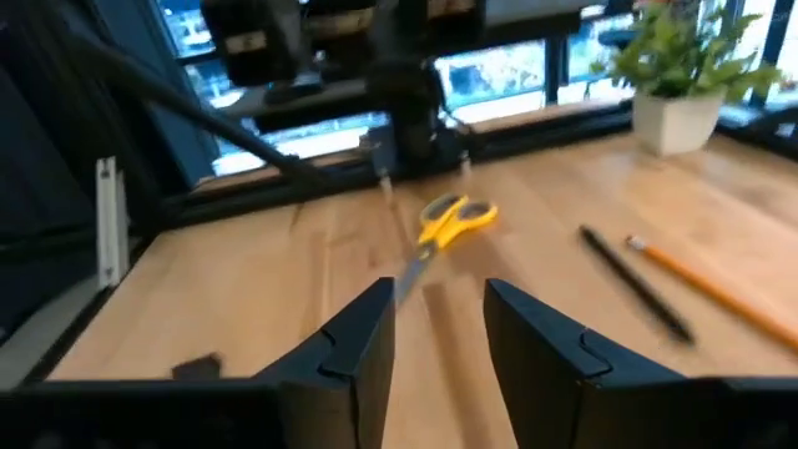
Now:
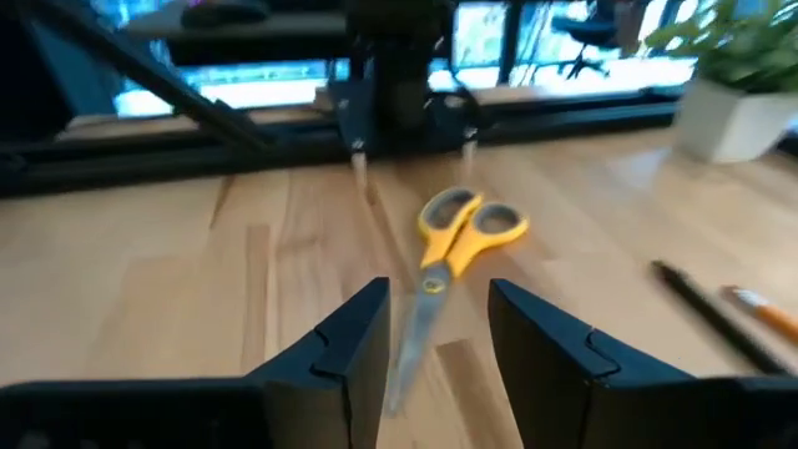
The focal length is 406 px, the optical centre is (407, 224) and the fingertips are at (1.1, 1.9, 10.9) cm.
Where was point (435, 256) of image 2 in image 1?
[427, 236]
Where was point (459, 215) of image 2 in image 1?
[448, 210]
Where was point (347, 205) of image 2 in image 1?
[376, 213]
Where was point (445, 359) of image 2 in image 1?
[427, 296]
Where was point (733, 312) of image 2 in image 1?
[629, 258]
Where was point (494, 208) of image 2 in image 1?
[474, 204]
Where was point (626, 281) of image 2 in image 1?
[561, 244]
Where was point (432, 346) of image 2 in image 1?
[419, 286]
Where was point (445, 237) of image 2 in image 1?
[436, 225]
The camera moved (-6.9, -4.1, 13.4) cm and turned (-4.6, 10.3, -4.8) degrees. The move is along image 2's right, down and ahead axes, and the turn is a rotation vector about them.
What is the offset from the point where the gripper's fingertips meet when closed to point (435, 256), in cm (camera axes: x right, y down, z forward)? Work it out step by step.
In image 1: (427, 236)
Lens distortion: small
Corrected for the turn = (427, 236) rotated by (4.6, -10.3, 4.8) degrees = (354, 202)
Shift in x = 354 − 435 = -81 px
Pixels from centre = 354 − 407 = -53 px
Depth = (focal length × move right − pixels from centre × move ahead) / shift = (406 × (-6.9) − (-53) × 13.4) / (-81) = (-2801.4 − (-710.2)) / (-81) = -2091.2 / (-81) = 25.8 cm
Right of the camera = (x − centre x) × depth / focal length = (435 − 407) × 25.8 / 406 = 1.8 cm
Down from the camera = (y − centre y) × depth / focal length = (256 − 224) × 25.8 / 406 = 2.0 cm
Offset = (right, down, depth) − fingertips = (1.8, 2.0, 25.8) − (1.1, 1.9, 10.9) = (0.7, 0.1, 14.9) cm
Between the fingers? no
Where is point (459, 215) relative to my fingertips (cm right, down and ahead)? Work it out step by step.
In image 1: (448, 210)
Lens distortion: small
Corrected for the turn = (448, 210) rotated by (4.6, -10.3, 4.8) degrees = (377, 178)
Shift in x = 377 − 459 = -82 px
Pixels from centre = 377 − 407 = -30 px
Depth = (focal length × move right − pixels from centre × move ahead) / shift = (406 × (-6.9) − (-30) × 13.4) / (-82) = (-2801.4 − (-402)) / (-82) = -2399.4 / (-82) = 29.3 cm
Right of the camera = (x − centre x) × depth / focal length = (459 − 407) × 29.3 / 406 = 3.8 cm
Down from the camera = (y − centre y) × depth / focal length = (215 − 224) × 29.3 / 406 = -0.6 cm
Offset = (right, down, depth) − fingertips = (3.8, -0.6, 29.3) − (1.1, 1.9, 10.9) = (2.7, -2.5, 18.4) cm
Between the fingers? no
